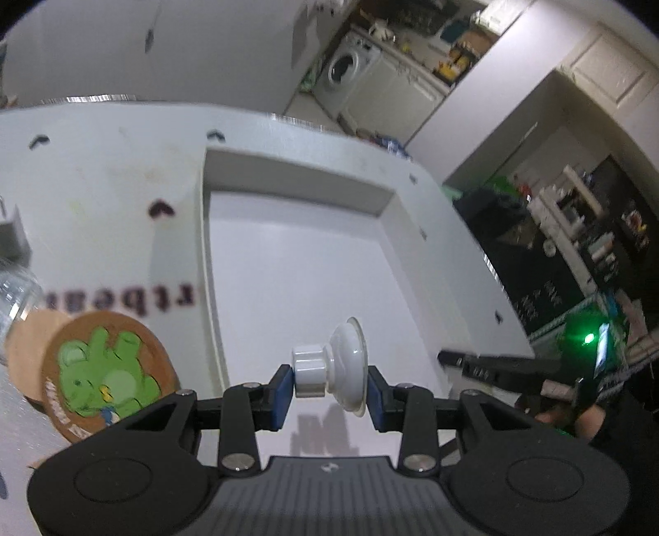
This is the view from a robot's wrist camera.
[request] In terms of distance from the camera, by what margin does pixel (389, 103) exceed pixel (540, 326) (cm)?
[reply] ~62.0 cm.
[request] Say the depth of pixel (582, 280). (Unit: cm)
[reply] ~111.3 cm.
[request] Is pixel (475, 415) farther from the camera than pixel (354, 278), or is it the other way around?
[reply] Pixel (354, 278).
